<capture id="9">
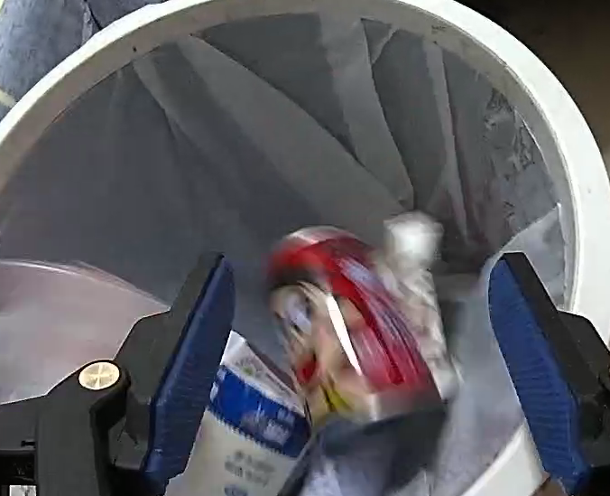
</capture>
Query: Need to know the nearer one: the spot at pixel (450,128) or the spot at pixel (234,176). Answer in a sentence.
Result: Between the spot at pixel (234,176) and the spot at pixel (450,128), the nearer to the camera turns out to be the spot at pixel (450,128).
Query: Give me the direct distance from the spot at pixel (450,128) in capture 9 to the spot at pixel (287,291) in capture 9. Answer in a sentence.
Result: The actual distance between the spot at pixel (450,128) in capture 9 and the spot at pixel (287,291) in capture 9 is close to 3.8 inches.
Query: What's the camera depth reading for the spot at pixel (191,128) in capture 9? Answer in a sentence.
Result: Relative to the camera, the spot at pixel (191,128) in capture 9 sits at a depth of 10.1 inches.
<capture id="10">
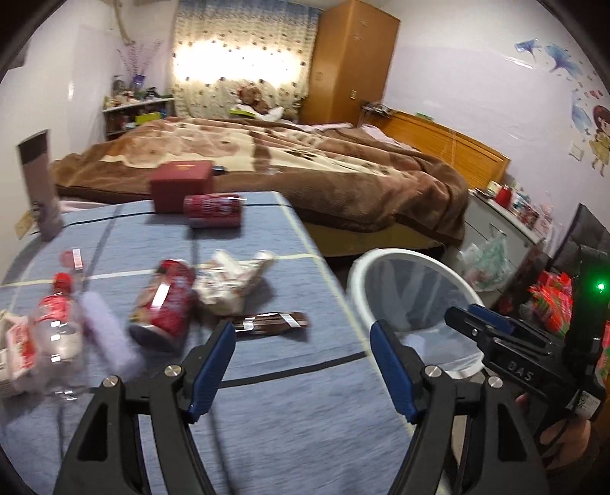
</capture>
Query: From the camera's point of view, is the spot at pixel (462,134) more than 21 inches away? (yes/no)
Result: yes
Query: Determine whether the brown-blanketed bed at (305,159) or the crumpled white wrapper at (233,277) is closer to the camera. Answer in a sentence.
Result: Of the brown-blanketed bed at (305,159) and the crumpled white wrapper at (233,277), nearest the camera position is the crumpled white wrapper.
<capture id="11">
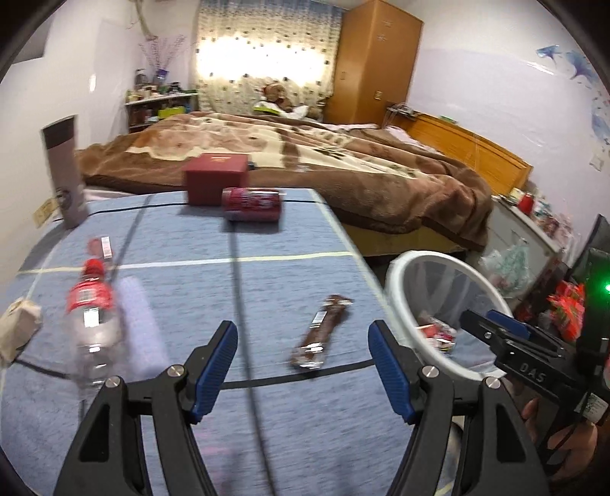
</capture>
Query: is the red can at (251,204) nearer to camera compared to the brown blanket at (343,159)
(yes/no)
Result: yes
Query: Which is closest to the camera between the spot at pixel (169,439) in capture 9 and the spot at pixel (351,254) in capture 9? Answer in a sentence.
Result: Between the spot at pixel (169,439) in capture 9 and the spot at pixel (351,254) in capture 9, the lens is nearest to the spot at pixel (169,439) in capture 9.
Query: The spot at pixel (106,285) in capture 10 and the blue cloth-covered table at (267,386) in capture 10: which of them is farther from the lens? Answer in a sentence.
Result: Measured from the camera, the farther of the spot at pixel (106,285) in capture 10 and the blue cloth-covered table at (267,386) in capture 10 is the spot at pixel (106,285) in capture 10.
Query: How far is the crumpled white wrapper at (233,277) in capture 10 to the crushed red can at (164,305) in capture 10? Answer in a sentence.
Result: Measured in 3D, the distance from the crumpled white wrapper at (233,277) in capture 10 to the crushed red can at (164,305) in capture 10 is 2.8 inches.
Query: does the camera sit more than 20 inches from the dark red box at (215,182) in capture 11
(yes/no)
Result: no
